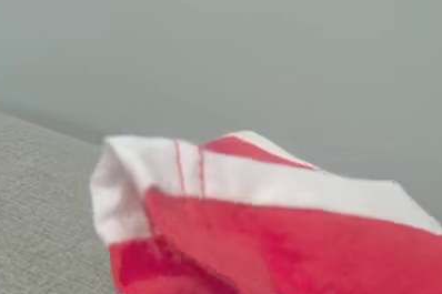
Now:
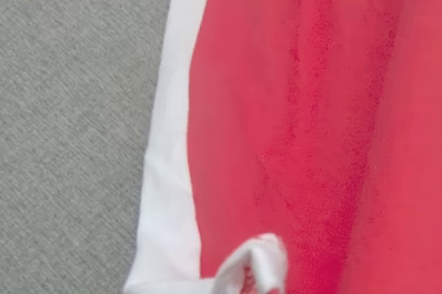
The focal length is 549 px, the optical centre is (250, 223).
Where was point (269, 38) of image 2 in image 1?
out of view
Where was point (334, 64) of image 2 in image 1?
out of view
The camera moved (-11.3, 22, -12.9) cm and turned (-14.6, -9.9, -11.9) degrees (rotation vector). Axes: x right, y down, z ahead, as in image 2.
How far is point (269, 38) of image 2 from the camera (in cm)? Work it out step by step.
Same point in image 1: out of view, so can't triangulate
Depth ~ 18.9 cm
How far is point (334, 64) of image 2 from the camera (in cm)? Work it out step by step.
Same point in image 1: out of view, so can't triangulate
Depth ~ 18.6 cm
